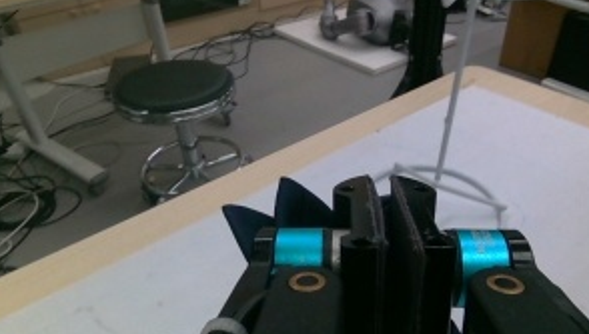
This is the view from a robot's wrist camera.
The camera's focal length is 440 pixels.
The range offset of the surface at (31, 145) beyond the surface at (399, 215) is 158 cm.
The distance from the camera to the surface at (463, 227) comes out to 37 cm.
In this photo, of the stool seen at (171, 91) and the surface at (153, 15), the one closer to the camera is the stool seen at (171, 91).
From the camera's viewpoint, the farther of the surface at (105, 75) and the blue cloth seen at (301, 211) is the surface at (105, 75).
